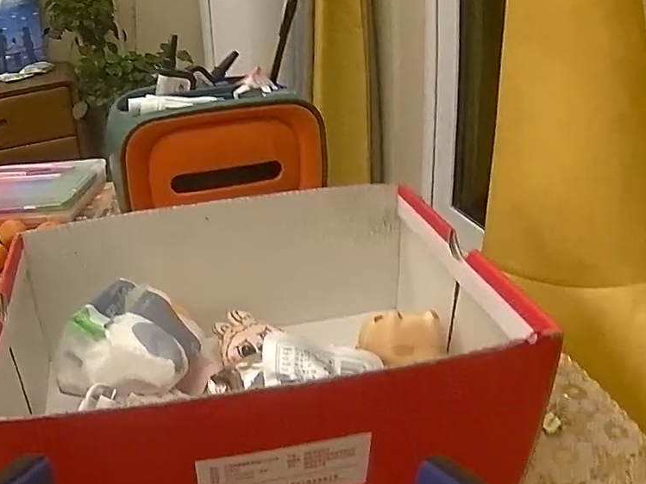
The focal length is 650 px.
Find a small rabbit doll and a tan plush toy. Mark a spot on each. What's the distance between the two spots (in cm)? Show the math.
Small rabbit doll: pixel (243, 342), depth ≈ 43.2 cm
Tan plush toy: pixel (399, 335), depth ≈ 37.4 cm
Offset in the image plane ≈ 9.2 cm
Depth offset = 43.2 - 37.4 = 5.8 cm
Total distance = √(offset in the image plane² + depth offset²) = √(9.2² + 5.8²) = 10.9 cm
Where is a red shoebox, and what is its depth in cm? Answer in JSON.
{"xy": [98, 458], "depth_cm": 26.4}
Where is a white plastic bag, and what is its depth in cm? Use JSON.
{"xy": [124, 346], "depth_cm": 35.4}
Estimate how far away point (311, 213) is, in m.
0.452
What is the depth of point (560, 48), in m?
0.440
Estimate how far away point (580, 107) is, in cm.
44.5
